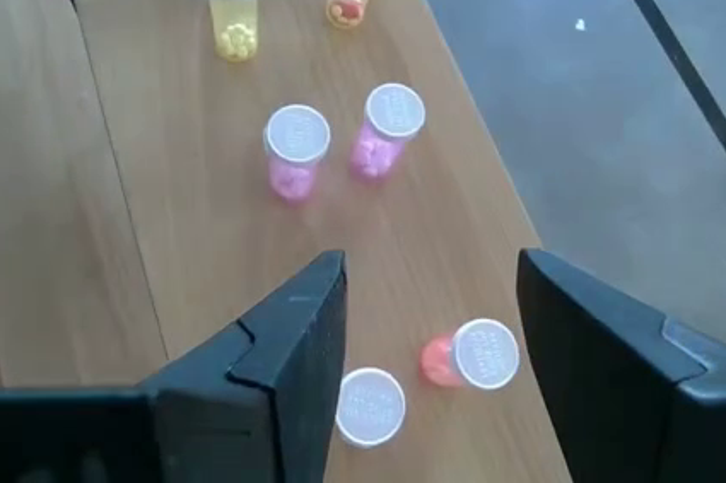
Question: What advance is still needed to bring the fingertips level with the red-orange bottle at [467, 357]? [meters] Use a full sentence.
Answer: The approach-axis offset between the TCP and the red-orange bottle at [467, 357] is 0.079 m.

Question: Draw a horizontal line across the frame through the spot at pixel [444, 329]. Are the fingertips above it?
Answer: Yes.

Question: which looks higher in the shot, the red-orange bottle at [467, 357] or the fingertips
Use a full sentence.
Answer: The fingertips are higher in the shot.

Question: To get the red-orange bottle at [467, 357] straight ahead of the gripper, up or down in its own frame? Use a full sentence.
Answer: In gripper coordinates, the vertical direction toward the red-orange bottle at [467, 357] is down.

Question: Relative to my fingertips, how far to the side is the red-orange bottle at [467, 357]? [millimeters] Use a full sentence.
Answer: The side offset from the fingertips to the red-orange bottle at [467, 357] works out to 19 mm to the right.

